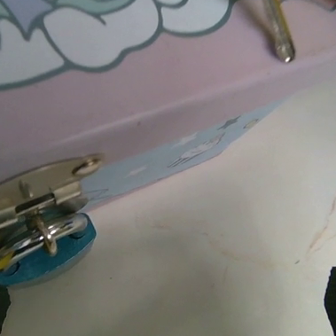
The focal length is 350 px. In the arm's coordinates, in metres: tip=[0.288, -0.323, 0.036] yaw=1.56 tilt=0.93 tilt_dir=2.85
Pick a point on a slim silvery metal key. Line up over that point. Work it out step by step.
Slim silvery metal key: at (270, 9)
Spot straight below the gripper: (142, 291)
Error right in the picture ≈ 0.001 m
Error up in the picture ≈ 0.043 m
Picture right, in the arm's axes = (cos(yaw), sin(yaw)) = (cos(1.56), sin(1.56)) = (0.011, 1.000)
Picture up, in the arm's axes = (-sin(yaw), cos(yaw)) = (-1.000, 0.011)
Move = error right × picture right + error up × picture up = 0.001 × (0.011, 1.000) + 0.043 × (-1.000, 0.011) = (-0.043, 0.001) m
Target = tip + move = (0.288, -0.323) + (-0.043, 0.001) = (0.245, -0.322) m
Length of the move = √((-0.043)² + 0.001²) = 0.043 m
Lined up before moving (within 0.02 m)? 0.043 ≥ 0.02, so no
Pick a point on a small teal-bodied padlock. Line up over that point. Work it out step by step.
Small teal-bodied padlock: at (43, 252)
Spot straight below the gripper: (142, 291)
Error right in the picture ≈ -0.032 m
Error up in the picture ≈ 0.007 m
Picture right, in the arm's axes = (cos(yaw), sin(yaw)) = (cos(1.56), sin(1.56)) = (0.011, 1.000)
Picture up, in the arm's axes = (-sin(yaw), cos(yaw)) = (-1.000, 0.011)
Move = error right × picture right + error up × picture up = -0.032 × (0.011, 1.000) + 0.007 × (-1.000, 0.011) = (-0.007, -0.032) m
Target = tip + move = (0.288, -0.323) + (-0.007, -0.032) = (0.281, -0.355) m
Length of the move = √((-0.007)² + (-0.032)²) = 0.033 m
Lined up before moving (within 0.02 m)? 0.033 ≥ 0.02, so no
